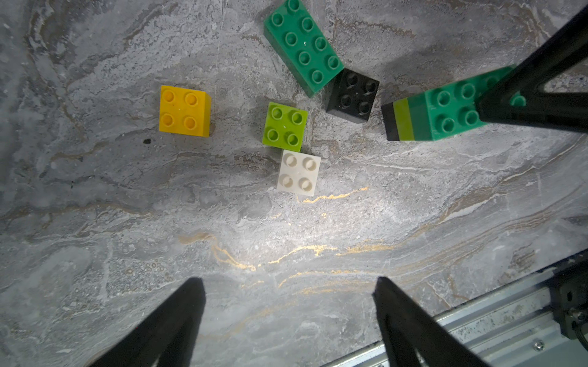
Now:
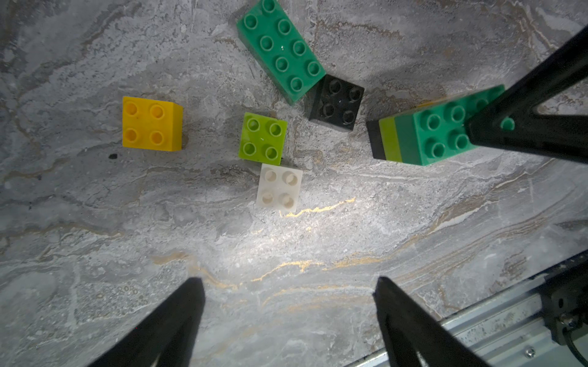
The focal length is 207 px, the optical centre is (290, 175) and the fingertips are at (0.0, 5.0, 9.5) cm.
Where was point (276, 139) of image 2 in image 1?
[298, 127]
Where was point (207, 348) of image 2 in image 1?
[225, 326]
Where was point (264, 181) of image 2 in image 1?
[285, 166]
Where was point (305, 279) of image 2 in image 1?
[319, 263]
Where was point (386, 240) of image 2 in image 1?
[397, 228]
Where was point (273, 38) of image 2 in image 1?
[297, 35]
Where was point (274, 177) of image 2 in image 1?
[294, 163]
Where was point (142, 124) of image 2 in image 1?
[178, 110]
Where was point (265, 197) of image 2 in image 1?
[286, 181]
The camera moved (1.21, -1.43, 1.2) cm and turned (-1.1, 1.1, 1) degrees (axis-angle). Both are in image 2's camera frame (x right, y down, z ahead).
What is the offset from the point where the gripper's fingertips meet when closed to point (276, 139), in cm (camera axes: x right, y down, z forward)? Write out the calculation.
Same point in image 1: (298, 127)
Lens distortion: small
With the camera's turn undone = (298, 127) rotated by (1.1, -1.1, -1) degrees = (293, 123)
Parallax in x = 293 - 276 = 17 px
Pixels from centre = 293 - 290 = 3 px
Depth = (focal length * move right - pixels from centre * move ahead) / parallax = (207 * 1.21 - 3 * 1.2) / 17 = (250.47 - 3.6) / 17 = 246.87 / 17 = 14.5 cm
Right of the camera = (x - centre x) * depth / focal length = (276 - 290) * 14.5 / 207 = -1.0 cm
Down from the camera = (y - centre y) * depth / focal length = (139 - 175) * 14.5 / 207 = -2.5 cm
Offset = (right, down, depth) - fingertips = (-1.0, -2.5, 14.5) - (0.0, 5.0, 9.5) = (-1.0, -7.5, 5.0) cm
Is that point where the fingertips would close? no
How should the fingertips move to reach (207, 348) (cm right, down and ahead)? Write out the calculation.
Same point in image 1: (225, 326)
Lens distortion: small
With the camera's turn undone = (225, 326) rotated by (1.1, -1.1, -1) degrees = (224, 322)
Parallax in y = 322 - 348 = -26 px
Pixels from centre = 322 - 175 = 147 px
Depth = (focal length * move down - pixels from centre * move ahead) / parallax = (207 * (-1.43) - 147 * 1.2) / (-26) = (-296.01 - 176.4) / (-26) = -472.41 / (-26) = 18.2 cm
Right of the camera ≈ -7.3 cm
Down from the camera ≈ 14.3 cm
Offset = (right, down, depth) - fingertips = (-7.3, 14.3, 18.2) - (0.0, 5.0, 9.5) = (-7.3, 9.3, 8.7) cm
Is that point where the fingertips would close? no
